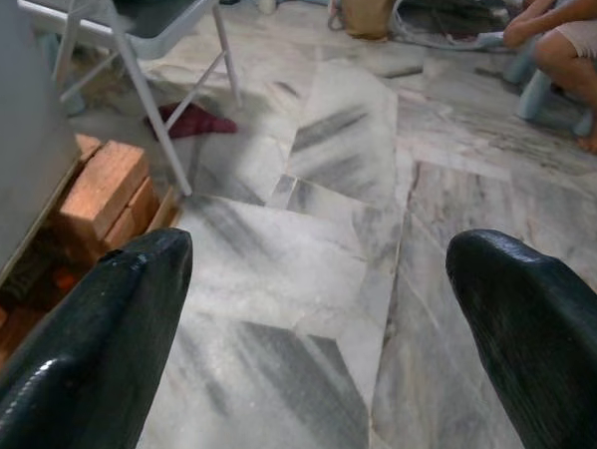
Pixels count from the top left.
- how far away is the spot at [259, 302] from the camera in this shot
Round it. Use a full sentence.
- The camera sees the spot at [259, 302] at a depth of 89cm.
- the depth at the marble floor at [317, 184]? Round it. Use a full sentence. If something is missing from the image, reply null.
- The photo places the marble floor at [317, 184] at a depth of 113cm.
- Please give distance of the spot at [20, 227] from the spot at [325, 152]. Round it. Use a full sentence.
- In the real scene, the spot at [20, 227] and the spot at [325, 152] are separated by 81cm, point to point.
